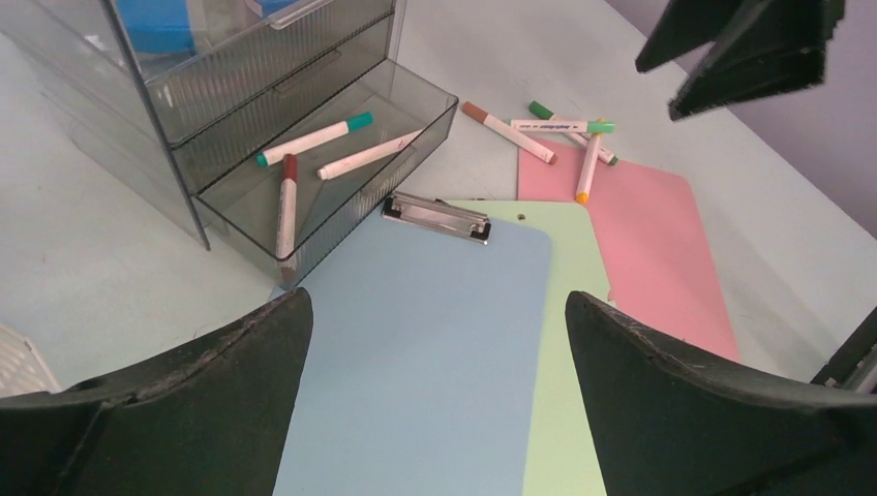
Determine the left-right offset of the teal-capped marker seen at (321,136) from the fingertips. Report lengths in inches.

4.3 in left.

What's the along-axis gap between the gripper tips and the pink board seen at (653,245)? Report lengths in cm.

21.5 cm.

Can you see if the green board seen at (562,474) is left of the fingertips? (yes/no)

No.

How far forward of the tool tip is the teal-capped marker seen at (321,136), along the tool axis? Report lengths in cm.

26.7 cm.

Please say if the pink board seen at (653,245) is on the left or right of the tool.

Right.

